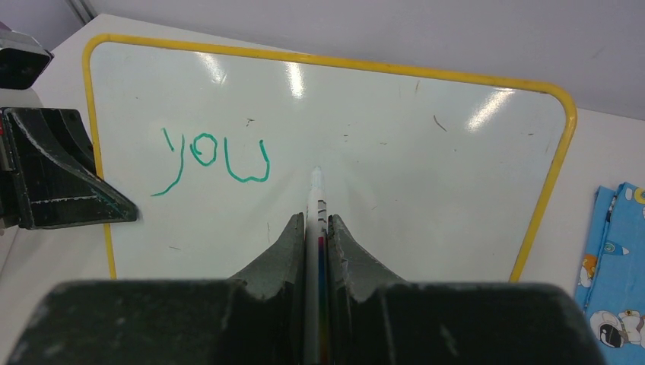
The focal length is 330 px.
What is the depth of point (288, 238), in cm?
11.1
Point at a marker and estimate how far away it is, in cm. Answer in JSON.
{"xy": [316, 308], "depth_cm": 10.3}
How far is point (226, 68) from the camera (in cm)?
24.3
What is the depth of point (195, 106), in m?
0.253
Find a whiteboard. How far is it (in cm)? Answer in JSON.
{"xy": [435, 146], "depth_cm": 22.1}
